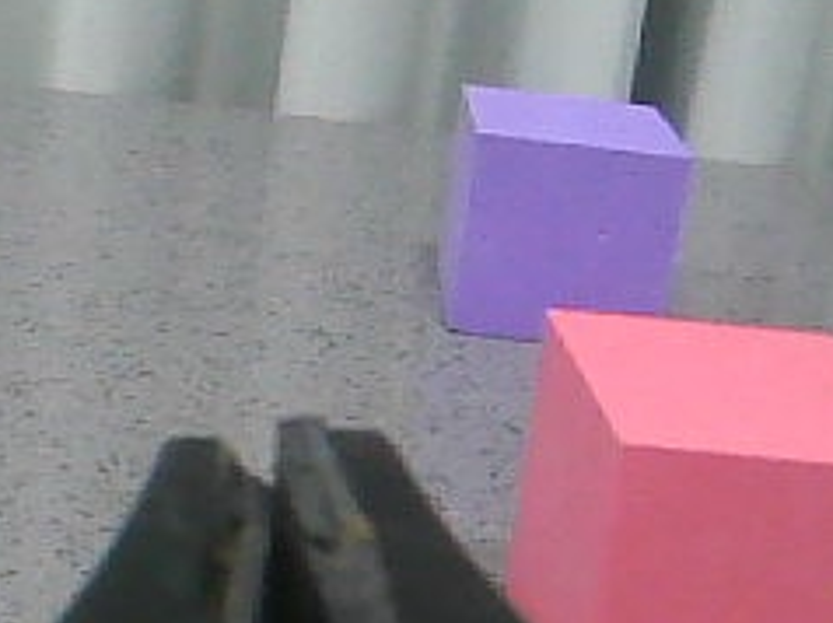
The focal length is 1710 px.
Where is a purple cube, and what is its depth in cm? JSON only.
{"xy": [565, 211], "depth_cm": 48.1}
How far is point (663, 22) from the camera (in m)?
0.74
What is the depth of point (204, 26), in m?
0.75
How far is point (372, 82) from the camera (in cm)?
73.5
